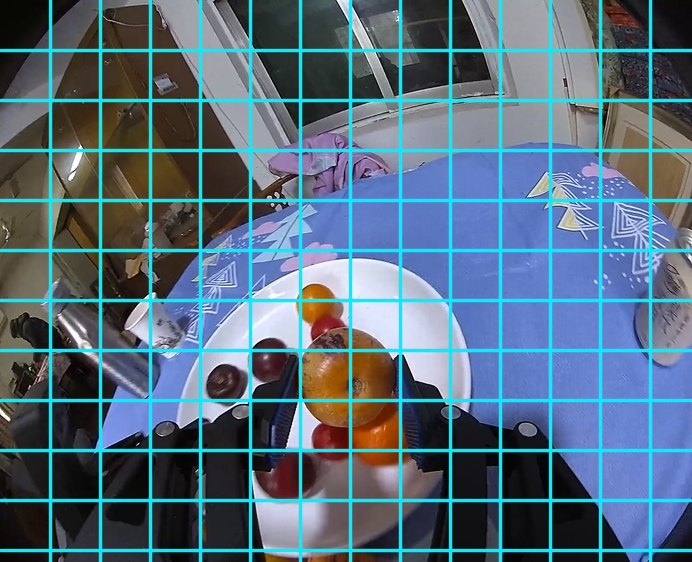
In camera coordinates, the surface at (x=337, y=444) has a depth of fourteen centimetres.
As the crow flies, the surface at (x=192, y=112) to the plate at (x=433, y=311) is one hundred thirty-six centimetres.
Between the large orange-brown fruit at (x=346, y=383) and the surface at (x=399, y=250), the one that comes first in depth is the large orange-brown fruit at (x=346, y=383).
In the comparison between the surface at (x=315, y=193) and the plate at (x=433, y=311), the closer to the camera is the plate at (x=433, y=311).
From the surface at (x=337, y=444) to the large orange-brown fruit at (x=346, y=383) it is seven centimetres.
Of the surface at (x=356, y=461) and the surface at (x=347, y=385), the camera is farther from the surface at (x=356, y=461).
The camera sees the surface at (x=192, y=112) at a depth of eighty-seven centimetres.
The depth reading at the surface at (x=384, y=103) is one hundred three centimetres.
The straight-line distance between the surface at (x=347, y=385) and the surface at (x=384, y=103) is one hundred thirty-five centimetres.
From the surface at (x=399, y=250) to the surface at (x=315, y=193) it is eighty-six centimetres.
